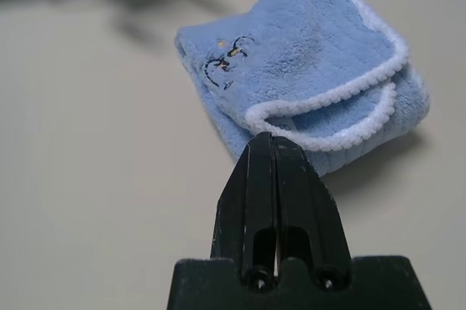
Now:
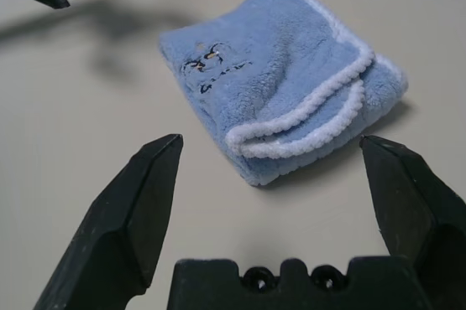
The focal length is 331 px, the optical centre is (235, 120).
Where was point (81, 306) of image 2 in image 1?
on the gripper
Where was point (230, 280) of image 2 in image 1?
on the gripper
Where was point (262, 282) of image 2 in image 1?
on the gripper
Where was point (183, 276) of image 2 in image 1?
on the gripper
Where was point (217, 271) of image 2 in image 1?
on the gripper
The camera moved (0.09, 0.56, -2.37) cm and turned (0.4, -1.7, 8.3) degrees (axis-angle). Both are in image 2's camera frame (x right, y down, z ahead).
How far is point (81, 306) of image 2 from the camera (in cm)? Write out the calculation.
In image 1: it moves with the camera, so can't triangulate
Depth ≈ 6.6 cm
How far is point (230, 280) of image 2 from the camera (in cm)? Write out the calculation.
In image 1: it moves with the camera, so can't triangulate
Depth ≈ 6.2 cm
